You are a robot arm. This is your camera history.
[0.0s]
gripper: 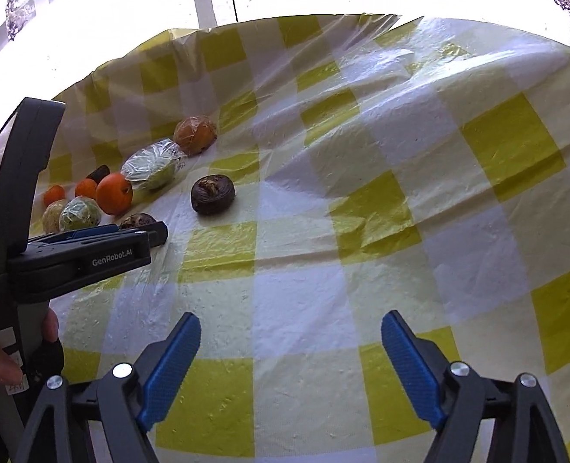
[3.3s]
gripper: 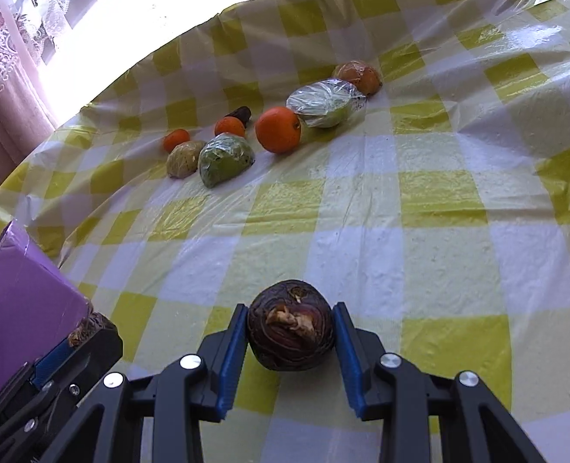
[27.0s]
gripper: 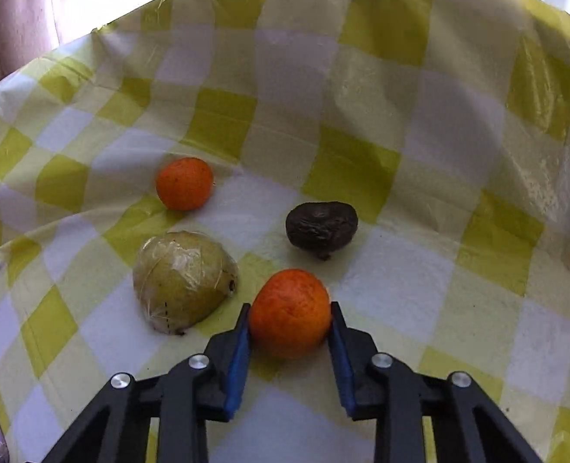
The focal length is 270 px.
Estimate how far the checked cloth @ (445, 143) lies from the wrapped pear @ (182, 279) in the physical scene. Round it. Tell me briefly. It comes to 16 centimetres.
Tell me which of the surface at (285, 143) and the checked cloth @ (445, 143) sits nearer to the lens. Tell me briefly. I'd say the checked cloth @ (445, 143).
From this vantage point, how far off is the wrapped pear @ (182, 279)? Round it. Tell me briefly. It's roughly 12 centimetres from the lens.
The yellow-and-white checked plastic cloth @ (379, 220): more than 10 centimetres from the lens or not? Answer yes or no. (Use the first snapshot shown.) yes
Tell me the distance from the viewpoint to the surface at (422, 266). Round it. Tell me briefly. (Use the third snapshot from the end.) Around 15 centimetres.
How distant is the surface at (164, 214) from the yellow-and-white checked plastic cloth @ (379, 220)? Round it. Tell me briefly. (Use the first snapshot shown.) roughly 19 centimetres
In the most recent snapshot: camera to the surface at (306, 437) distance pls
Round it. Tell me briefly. Depth: 9 centimetres.
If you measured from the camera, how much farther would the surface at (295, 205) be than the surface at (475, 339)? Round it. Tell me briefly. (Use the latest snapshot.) About 7 centimetres further away.
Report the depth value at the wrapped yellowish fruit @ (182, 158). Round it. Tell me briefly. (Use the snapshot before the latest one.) 30 centimetres from the camera.
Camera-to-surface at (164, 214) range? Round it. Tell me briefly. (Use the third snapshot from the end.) Estimated at 24 centimetres.
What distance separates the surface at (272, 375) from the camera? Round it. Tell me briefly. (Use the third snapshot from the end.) Around 13 centimetres.
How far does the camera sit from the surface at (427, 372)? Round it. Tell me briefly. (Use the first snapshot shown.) It's 7 centimetres away.
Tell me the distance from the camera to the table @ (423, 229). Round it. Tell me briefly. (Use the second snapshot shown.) I'd estimate 14 centimetres.
